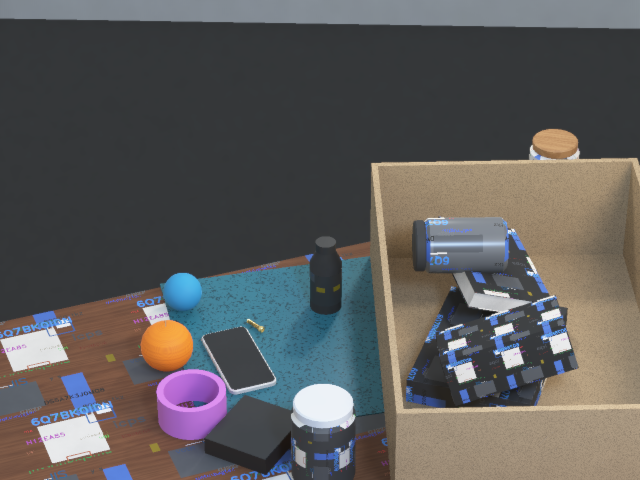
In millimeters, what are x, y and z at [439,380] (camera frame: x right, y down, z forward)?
(165, 194, 2684)

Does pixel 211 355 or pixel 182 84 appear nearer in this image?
pixel 211 355

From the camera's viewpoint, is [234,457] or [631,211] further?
[631,211]

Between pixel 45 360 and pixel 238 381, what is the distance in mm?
287

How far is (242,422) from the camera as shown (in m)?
2.628

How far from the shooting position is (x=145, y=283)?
4.480 meters

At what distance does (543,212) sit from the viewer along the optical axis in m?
2.966

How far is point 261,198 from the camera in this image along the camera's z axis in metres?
4.783

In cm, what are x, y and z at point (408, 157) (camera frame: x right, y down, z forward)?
(22.5, -20.9, 494.3)

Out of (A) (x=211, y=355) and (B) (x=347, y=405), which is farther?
(A) (x=211, y=355)

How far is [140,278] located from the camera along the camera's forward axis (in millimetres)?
4497

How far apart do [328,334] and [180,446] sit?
32.2 cm

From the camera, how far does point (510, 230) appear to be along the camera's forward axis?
2891 millimetres

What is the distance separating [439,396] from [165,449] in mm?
383

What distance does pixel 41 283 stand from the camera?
4.481 metres

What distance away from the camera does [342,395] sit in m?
2.524

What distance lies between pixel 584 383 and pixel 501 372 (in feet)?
0.668
